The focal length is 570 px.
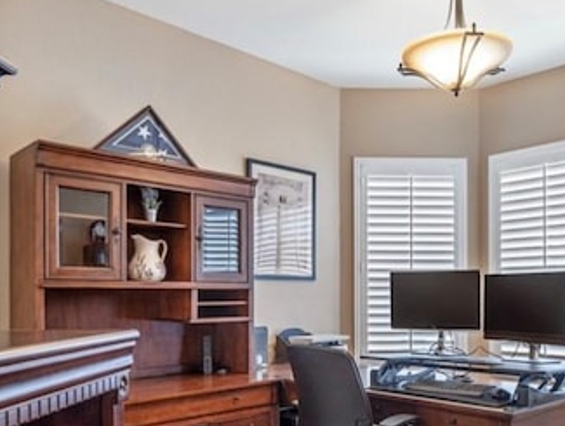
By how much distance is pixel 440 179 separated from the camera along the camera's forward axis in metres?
4.54

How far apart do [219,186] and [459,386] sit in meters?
1.75

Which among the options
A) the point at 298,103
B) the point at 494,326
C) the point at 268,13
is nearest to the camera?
the point at 494,326

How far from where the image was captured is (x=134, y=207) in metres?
3.27

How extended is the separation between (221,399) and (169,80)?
1968 mm

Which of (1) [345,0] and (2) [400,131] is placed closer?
(1) [345,0]

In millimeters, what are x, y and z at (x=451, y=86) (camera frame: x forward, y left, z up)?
(2761, -819, 605)

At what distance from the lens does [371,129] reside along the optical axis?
4.65 metres

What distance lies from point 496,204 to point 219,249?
232 cm

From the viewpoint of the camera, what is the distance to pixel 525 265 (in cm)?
416

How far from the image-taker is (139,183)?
3.11 metres

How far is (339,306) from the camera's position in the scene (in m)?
4.45

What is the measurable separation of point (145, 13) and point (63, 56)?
59 cm

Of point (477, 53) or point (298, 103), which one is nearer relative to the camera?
point (477, 53)

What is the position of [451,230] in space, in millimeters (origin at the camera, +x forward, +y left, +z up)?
(4480, -1365, -140)

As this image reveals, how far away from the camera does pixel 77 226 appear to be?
2.92 m

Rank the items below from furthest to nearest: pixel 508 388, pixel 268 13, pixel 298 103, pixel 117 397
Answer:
pixel 298 103 > pixel 268 13 > pixel 508 388 > pixel 117 397

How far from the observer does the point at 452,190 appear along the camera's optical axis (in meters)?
4.52

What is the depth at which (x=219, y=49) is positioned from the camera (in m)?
4.05

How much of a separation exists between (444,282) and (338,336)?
1020mm

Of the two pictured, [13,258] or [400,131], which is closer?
[13,258]

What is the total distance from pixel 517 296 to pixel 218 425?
1774mm

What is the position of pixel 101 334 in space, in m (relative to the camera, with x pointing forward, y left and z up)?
(1.04, 0.31, -0.22)
